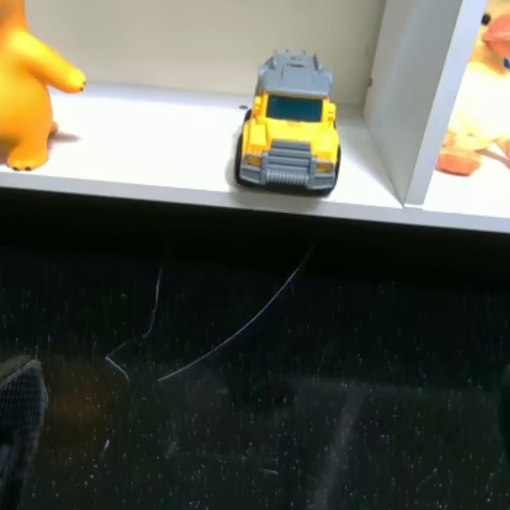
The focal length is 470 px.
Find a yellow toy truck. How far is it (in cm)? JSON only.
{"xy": [289, 150], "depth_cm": 27.5}
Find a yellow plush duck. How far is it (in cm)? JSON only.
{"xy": [487, 118], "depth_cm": 33.5}
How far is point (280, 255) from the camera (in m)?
0.408
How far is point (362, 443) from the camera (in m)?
0.262
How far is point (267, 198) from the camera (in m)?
0.298
